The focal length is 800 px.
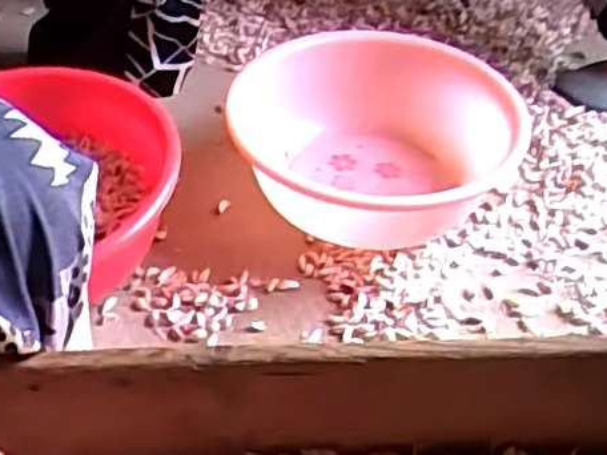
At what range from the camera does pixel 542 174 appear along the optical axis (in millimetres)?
1072

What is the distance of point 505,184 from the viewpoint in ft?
3.50

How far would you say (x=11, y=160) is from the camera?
1.101 feet

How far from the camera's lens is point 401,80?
1.06 metres

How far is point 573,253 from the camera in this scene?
983 mm

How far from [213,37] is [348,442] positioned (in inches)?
41.65

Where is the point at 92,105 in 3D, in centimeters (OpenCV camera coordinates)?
(-26.5, -15.3, 100.9)

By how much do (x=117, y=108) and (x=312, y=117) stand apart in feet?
0.84

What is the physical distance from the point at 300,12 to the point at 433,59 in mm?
389

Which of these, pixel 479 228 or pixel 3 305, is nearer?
pixel 3 305

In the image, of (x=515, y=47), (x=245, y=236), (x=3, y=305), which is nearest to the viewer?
(x=3, y=305)

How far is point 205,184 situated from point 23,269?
71.2 centimetres

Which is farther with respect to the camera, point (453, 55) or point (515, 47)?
point (515, 47)

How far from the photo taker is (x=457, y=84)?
1042 mm

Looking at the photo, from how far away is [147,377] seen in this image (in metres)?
0.34

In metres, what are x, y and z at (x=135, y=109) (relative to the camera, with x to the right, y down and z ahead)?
(-0.208, -0.145, 0.992)

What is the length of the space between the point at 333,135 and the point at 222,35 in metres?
0.36

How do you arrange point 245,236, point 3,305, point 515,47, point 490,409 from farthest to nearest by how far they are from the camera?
1. point 515,47
2. point 245,236
3. point 490,409
4. point 3,305

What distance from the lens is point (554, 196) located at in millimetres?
1045

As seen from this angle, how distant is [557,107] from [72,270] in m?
0.94

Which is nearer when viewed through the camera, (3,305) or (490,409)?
(3,305)

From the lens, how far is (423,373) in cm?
34.7

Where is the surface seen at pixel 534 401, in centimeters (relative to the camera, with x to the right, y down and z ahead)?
(10.3, 7.7, 35.8)
